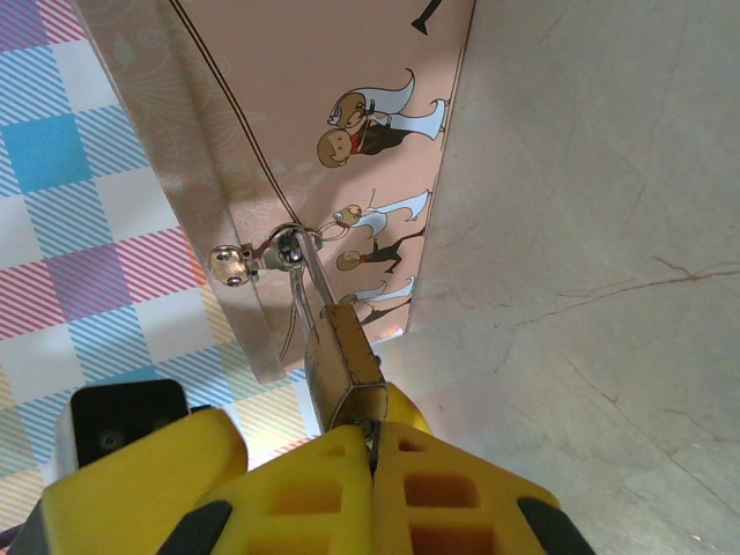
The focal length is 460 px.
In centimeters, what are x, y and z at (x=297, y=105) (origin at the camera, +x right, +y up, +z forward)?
(-1.7, 4.4, 11.4)

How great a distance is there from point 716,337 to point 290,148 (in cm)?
10.2

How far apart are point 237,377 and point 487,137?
1.990 feet

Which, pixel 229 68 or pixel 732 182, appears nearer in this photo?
pixel 732 182

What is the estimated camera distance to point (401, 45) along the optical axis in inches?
4.41

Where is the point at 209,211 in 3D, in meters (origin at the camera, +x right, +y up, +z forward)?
(-0.044, 0.019, 0.128)

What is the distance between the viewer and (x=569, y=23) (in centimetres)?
8.4

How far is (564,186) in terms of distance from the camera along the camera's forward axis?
3.86 inches

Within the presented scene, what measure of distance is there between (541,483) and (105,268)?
0.620 m

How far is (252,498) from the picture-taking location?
2.49 inches

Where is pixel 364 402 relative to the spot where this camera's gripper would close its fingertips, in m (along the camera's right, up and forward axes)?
(-0.001, 0.009, 0.003)

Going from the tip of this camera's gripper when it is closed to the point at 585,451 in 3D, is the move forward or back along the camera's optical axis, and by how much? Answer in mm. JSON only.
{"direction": "forward", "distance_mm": 26}

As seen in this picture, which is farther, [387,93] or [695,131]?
[387,93]

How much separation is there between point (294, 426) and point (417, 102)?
0.629 m

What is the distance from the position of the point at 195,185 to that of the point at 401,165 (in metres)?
0.063

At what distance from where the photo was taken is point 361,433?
8.5 cm

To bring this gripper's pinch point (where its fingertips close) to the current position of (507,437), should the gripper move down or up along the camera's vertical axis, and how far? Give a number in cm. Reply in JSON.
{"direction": "down", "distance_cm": 2.3}

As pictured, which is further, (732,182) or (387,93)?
(387,93)

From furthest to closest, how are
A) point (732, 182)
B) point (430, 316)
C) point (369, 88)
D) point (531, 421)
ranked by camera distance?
point (430, 316)
point (531, 421)
point (369, 88)
point (732, 182)

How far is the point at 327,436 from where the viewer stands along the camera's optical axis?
0.272 feet

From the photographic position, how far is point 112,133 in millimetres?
603

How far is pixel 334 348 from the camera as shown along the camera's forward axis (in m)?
0.100

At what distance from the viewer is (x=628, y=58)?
74mm

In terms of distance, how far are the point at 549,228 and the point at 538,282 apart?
0.017 meters

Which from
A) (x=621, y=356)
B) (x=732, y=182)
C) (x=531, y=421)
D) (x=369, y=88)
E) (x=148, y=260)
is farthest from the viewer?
(x=148, y=260)

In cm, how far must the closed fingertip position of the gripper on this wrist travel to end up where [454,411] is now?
13.1

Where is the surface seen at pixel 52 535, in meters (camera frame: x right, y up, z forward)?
(-0.054, -0.045, 0.078)
